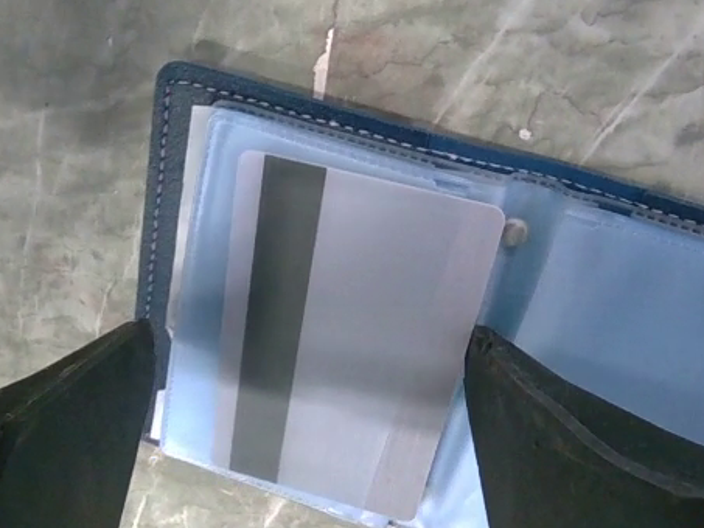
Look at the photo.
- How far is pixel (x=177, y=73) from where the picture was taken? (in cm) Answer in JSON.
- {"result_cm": 14.6}
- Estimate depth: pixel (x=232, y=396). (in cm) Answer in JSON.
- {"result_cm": 16.1}
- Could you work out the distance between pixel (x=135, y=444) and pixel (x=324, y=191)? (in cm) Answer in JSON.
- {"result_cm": 6.4}
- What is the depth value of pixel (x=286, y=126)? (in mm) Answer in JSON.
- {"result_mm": 138}
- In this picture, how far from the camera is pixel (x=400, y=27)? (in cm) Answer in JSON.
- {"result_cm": 13.4}
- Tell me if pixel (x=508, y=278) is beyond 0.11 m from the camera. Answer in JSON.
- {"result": true}
